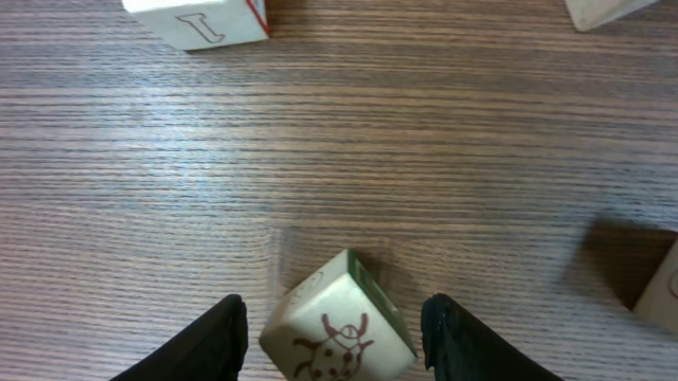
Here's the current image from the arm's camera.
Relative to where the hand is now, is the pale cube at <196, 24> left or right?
left
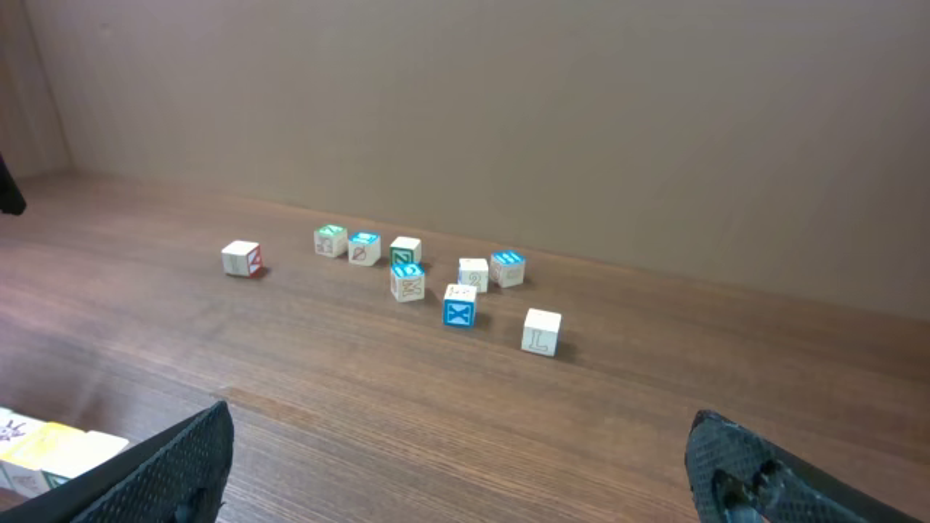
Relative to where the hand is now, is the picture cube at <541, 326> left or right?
right
